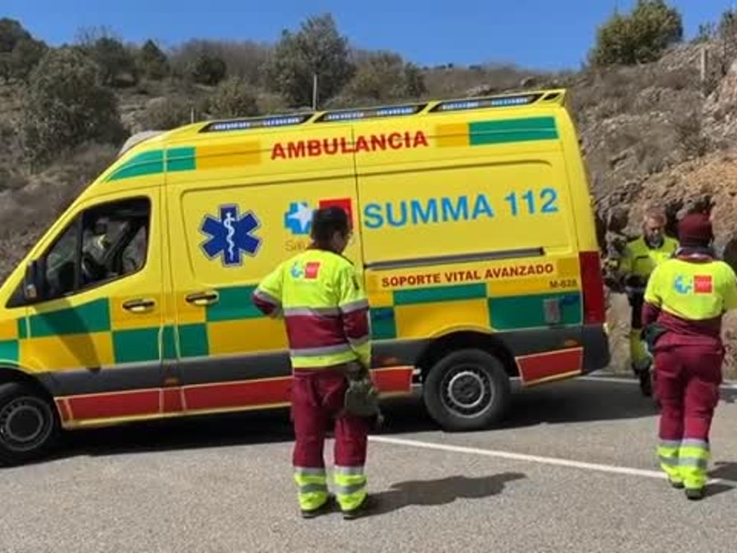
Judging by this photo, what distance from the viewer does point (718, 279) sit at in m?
6.02

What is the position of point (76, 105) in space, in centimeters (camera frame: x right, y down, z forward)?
(-1234, -722, 4287)

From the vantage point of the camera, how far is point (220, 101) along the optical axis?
47.5 meters

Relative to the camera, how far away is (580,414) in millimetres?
8476

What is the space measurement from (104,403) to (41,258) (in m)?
1.19

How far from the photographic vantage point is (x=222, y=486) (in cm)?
668

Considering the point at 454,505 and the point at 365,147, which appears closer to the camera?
the point at 454,505

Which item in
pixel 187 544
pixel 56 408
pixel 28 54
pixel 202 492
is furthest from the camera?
pixel 28 54

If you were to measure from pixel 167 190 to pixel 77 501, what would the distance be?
97.3 inches

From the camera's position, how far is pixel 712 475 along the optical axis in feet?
20.8

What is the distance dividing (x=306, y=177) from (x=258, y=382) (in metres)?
1.62

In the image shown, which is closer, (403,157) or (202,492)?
(202,492)

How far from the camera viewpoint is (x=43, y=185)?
3802 centimetres

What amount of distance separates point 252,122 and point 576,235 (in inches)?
106

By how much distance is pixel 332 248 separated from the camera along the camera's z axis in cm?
580

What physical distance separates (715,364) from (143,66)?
61367mm

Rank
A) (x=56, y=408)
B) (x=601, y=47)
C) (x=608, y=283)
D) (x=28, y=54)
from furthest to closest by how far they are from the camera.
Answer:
(x=28, y=54)
(x=601, y=47)
(x=608, y=283)
(x=56, y=408)

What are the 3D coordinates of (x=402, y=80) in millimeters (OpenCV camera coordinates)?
(1668, -9565, 49099)

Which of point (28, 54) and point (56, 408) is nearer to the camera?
point (56, 408)

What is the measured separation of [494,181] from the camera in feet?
25.6

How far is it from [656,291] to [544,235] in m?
1.69

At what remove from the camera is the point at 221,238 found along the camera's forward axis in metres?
7.73

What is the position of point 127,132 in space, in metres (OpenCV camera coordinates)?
(-10.92, -6.53, 45.99)
